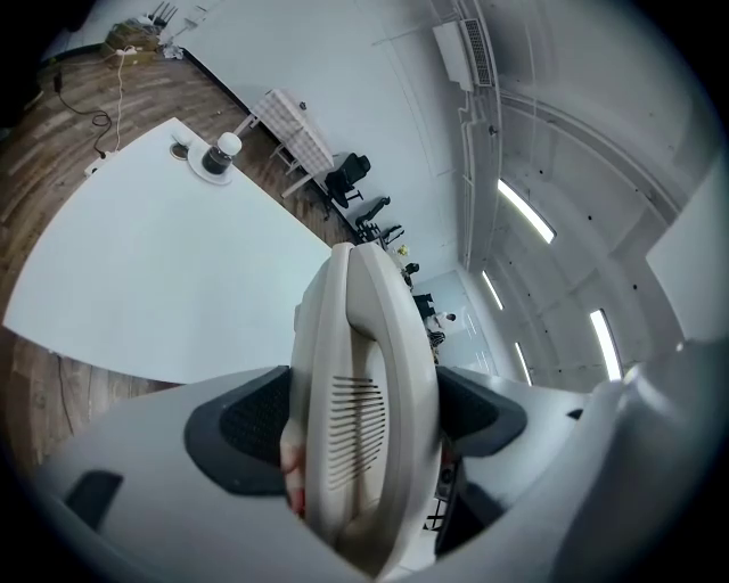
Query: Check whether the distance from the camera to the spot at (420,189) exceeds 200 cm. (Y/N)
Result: Y.
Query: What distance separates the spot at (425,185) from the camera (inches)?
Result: 127.6
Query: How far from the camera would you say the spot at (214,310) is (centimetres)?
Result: 27.2
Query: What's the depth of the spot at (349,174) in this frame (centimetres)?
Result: 265.1
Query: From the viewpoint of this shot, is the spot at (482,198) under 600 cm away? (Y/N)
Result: Y.
